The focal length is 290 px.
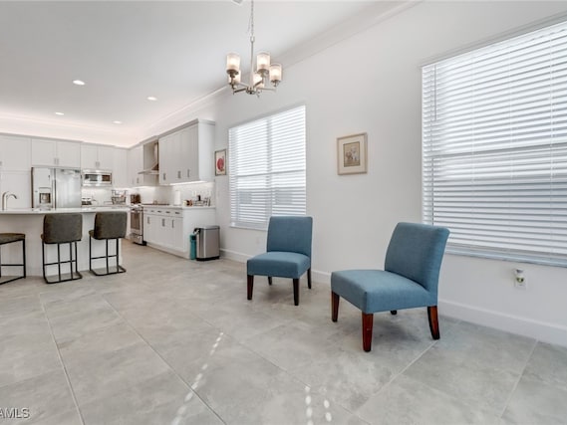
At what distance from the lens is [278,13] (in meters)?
3.21

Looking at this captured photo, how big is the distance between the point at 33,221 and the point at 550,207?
6.10 m

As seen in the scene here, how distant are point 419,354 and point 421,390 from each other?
0.44 metres

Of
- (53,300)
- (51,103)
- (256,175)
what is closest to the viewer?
(53,300)

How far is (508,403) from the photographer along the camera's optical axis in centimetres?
159

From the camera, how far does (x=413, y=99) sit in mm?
2969

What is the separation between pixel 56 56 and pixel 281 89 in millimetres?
3234

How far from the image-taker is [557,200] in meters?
2.26

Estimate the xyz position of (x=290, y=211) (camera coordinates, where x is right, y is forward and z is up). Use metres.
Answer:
(0.10, 4.33, 0.01)

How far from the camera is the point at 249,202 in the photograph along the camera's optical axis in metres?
5.01

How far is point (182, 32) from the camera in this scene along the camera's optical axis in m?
3.54

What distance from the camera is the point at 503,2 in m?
2.43

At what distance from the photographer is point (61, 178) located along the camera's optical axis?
23.8 ft

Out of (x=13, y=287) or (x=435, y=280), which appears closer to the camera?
(x=435, y=280)

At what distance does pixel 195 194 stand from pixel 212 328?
169 inches

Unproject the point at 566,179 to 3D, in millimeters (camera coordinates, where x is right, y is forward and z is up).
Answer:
(2129, 2211, 248)

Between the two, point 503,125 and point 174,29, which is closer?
point 503,125

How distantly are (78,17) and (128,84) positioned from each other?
1932mm

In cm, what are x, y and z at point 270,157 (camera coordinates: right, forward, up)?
(-21, 460, 87)

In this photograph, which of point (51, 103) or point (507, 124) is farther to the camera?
point (51, 103)

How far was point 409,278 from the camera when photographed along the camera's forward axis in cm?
246

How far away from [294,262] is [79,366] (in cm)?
194

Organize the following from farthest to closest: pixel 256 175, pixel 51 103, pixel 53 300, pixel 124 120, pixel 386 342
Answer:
pixel 124 120
pixel 51 103
pixel 256 175
pixel 53 300
pixel 386 342
